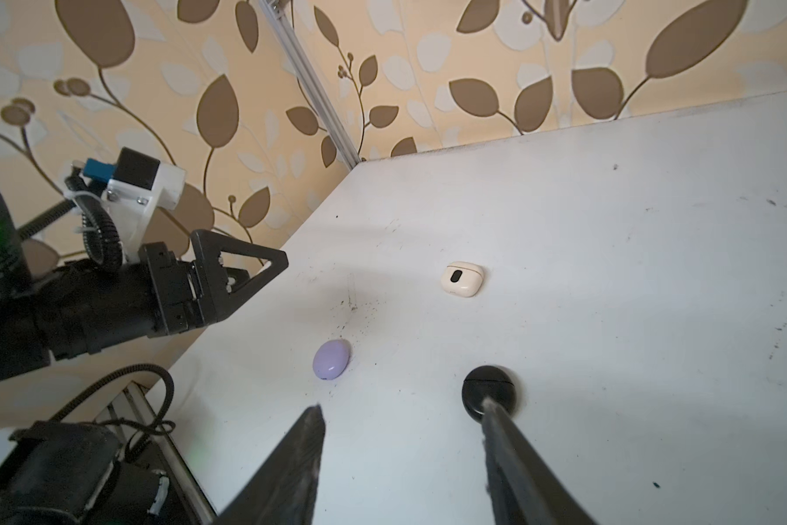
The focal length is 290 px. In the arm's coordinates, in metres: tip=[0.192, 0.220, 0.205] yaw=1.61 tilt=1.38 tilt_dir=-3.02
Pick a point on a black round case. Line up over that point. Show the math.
Black round case: pixel (490, 386)
Going straight down, the gripper lands: below the image
Gap right in the image ≈ 0.014 m
Gap up in the image ≈ 0.098 m
Image right, in the arm's axes = (cos(yaw), sin(yaw)) = (cos(1.61), sin(1.61)) = (-0.039, 0.999)
Image up, in the arm's axes = (-sin(yaw), cos(yaw)) = (-0.999, -0.039)
Move = gap right * image right + gap up * image up = 0.014 * (-0.039, 0.999) + 0.098 * (-0.999, -0.039) = (-0.098, 0.010) m
Goal = tip + move = (0.192, 0.220) + (-0.098, 0.010) = (0.094, 0.230) m
Length of the move = sqrt((-0.098)^2 + 0.010^2) = 0.099 m
Lined up before moving (within 0.02 m)? 0.099 >= 0.02, so no
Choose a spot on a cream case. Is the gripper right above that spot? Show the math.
Cream case: pixel (461, 278)
Going straight down, the gripper lands: below the image
Gap right in the image ≈ 0.011 m
Gap up in the image ≈ 0.229 m
Image right, in the arm's axes = (cos(yaw), sin(yaw)) = (cos(1.61), sin(1.61)) = (-0.039, 0.999)
Image up, in the arm's axes = (-sin(yaw), cos(yaw)) = (-0.999, -0.039)
Move = gap right * image right + gap up * image up = 0.011 * (-0.039, 0.999) + 0.229 * (-0.999, -0.039) = (-0.229, 0.002) m
Goal = tip + move = (0.192, 0.220) + (-0.229, 0.002) = (-0.037, 0.222) m
Length of the move = sqrt((-0.229)^2 + 0.002^2) = 0.229 m
Lined up (within 0.02 m)? 0.229 >= 0.02, so no
